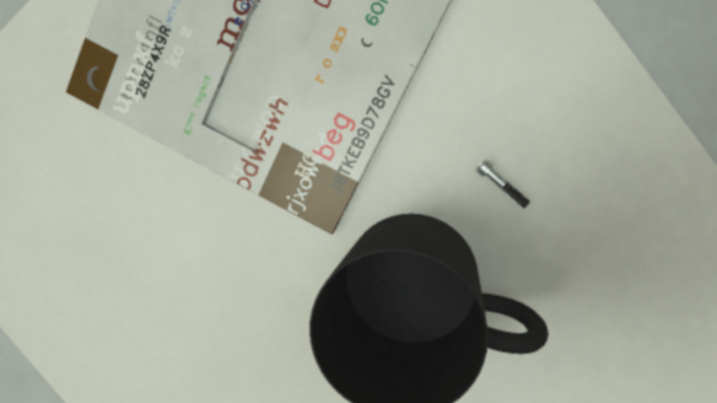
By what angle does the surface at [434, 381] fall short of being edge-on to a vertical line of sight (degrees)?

0

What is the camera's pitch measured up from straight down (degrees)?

13

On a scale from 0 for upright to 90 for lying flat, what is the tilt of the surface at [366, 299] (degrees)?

90

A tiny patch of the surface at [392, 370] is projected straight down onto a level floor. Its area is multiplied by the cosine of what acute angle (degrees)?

90

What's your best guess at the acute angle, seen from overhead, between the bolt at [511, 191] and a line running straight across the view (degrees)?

40

